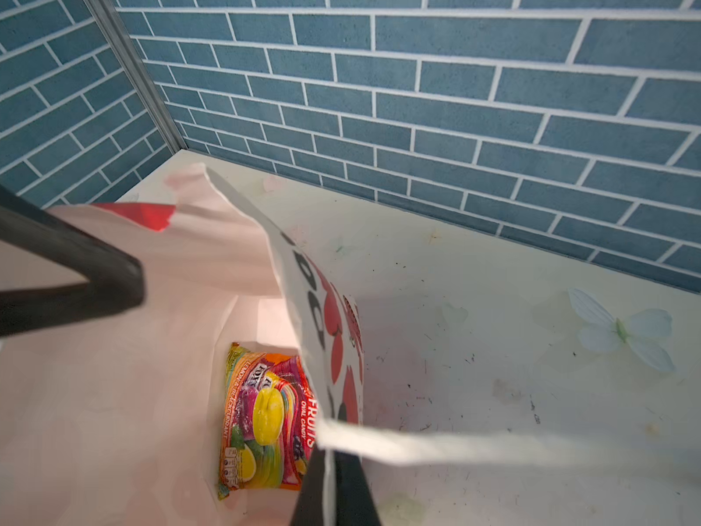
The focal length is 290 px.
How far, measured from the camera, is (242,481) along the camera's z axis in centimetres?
26.1

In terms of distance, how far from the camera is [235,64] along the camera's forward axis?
51.8 centimetres

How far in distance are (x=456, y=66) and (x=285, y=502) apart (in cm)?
47.8

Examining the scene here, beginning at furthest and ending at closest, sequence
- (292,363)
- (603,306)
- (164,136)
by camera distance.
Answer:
(164,136), (603,306), (292,363)

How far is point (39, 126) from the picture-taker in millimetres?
525

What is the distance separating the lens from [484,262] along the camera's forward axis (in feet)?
1.479

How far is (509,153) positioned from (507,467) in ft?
1.133

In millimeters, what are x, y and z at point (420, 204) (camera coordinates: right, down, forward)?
(122, -94, 538)

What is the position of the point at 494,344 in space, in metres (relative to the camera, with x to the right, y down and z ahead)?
(0.176, 0.095, 0.375)

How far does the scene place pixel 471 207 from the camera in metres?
0.492

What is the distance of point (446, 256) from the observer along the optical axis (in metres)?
0.462

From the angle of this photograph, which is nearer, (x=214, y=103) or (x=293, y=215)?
(x=293, y=215)

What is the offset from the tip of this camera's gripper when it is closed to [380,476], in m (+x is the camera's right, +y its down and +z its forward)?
(0.037, 0.151, 0.207)

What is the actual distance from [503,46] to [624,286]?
320mm

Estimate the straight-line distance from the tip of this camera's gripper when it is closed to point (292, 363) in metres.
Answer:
0.192

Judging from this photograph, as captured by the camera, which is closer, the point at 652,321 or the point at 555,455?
the point at 555,455

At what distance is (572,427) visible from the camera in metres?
0.317

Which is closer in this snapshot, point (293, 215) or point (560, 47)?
point (560, 47)

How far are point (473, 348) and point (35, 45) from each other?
0.850 meters

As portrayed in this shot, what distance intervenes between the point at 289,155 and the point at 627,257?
57.0cm

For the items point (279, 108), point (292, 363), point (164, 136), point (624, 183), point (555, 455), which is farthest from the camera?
point (164, 136)

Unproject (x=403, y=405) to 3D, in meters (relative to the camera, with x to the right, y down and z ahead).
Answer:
(0.060, 0.153, 0.339)

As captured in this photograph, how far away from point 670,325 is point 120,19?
100.6cm

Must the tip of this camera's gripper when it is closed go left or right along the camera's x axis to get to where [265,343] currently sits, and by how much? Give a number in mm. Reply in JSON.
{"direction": "left", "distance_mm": 79}

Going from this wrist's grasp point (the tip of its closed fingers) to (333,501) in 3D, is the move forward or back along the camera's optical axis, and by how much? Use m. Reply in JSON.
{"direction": "back", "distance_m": 0.027}

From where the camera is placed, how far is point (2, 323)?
0.254ft

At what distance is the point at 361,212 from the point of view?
53.5 centimetres
